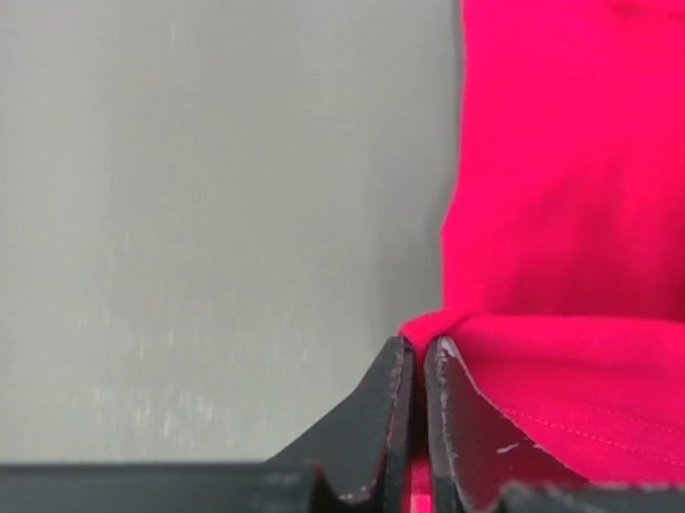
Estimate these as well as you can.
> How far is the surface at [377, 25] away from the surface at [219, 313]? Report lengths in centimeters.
11.8
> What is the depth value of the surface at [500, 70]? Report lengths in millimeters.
205
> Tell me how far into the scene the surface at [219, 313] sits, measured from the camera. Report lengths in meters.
0.244
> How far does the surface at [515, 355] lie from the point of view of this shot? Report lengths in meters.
0.149
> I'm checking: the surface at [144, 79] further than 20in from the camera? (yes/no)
No
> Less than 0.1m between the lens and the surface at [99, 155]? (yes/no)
No
